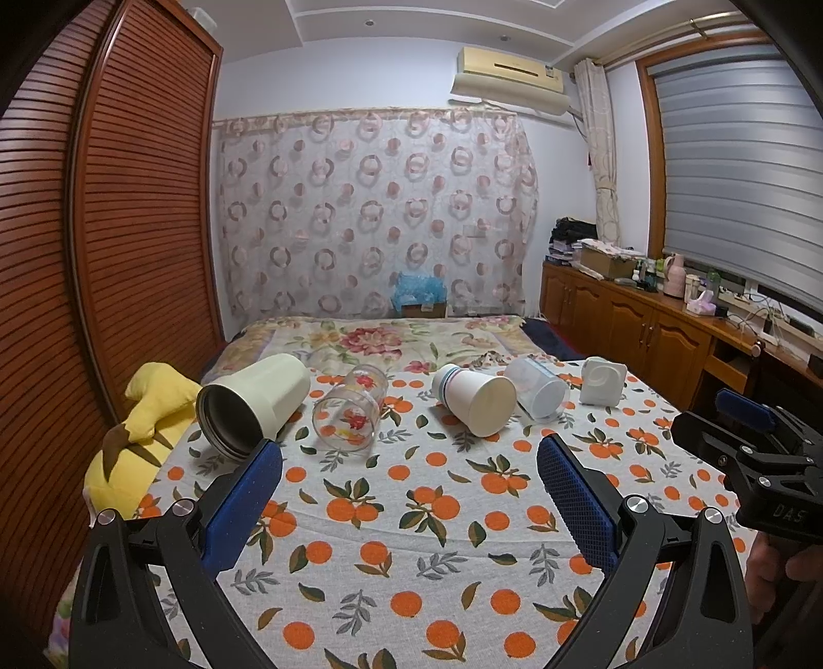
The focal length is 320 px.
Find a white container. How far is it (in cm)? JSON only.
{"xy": [484, 400], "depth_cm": 31.8}
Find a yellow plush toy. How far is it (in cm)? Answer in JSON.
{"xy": [155, 386], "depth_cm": 45.7}
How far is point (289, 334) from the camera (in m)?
1.31
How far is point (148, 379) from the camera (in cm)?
46.4
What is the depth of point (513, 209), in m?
2.03
